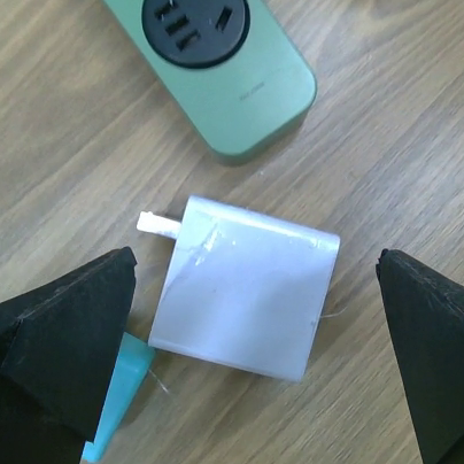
Input: Put a dot at the midpoint of the white plug and the teal strip at [122, 392]: is the teal strip at [122, 392] to the dot's left or right?
[1] left
[2] right
Output: [1]
Input: In a mirrored, selfie-style preview of this shot, which way from the teal strip at [122, 392] is the white plug: left or right?
[1] right
[2] left
Output: [2]
